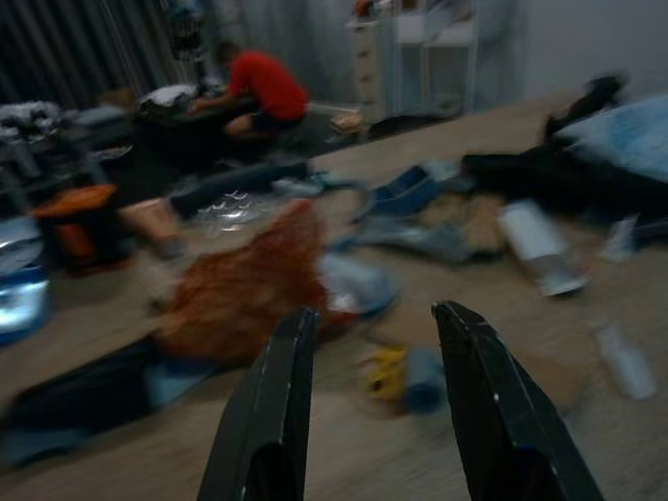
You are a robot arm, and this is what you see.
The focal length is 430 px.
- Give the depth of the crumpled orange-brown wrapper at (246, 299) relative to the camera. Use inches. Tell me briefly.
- Looking through the camera, the crumpled orange-brown wrapper at (246, 299) is about 13.0 inches away.
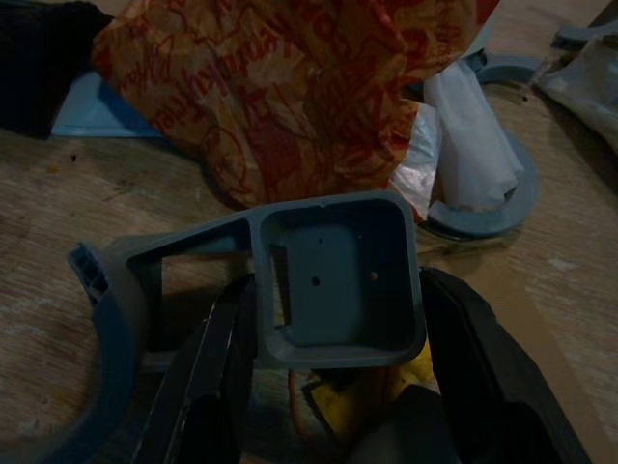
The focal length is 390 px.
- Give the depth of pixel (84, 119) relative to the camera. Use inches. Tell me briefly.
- Looking through the camera, pixel (84, 119) is about 6.9 inches away.
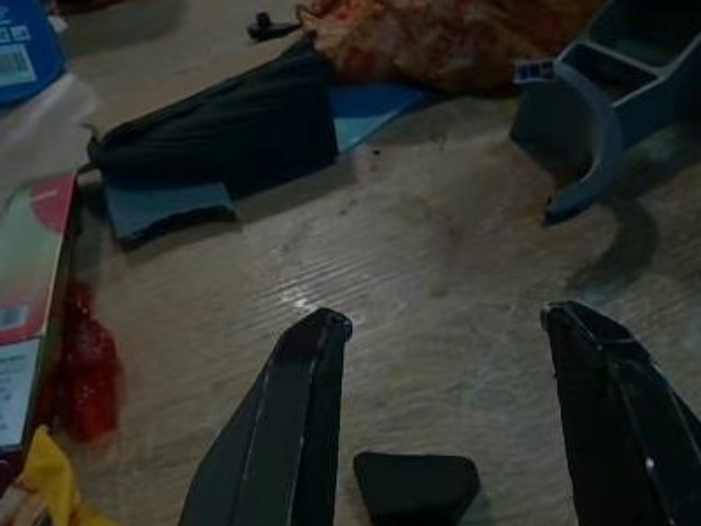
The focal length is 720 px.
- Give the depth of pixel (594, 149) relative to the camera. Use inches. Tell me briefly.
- Looking through the camera, pixel (594, 149) is about 9.6 inches away.
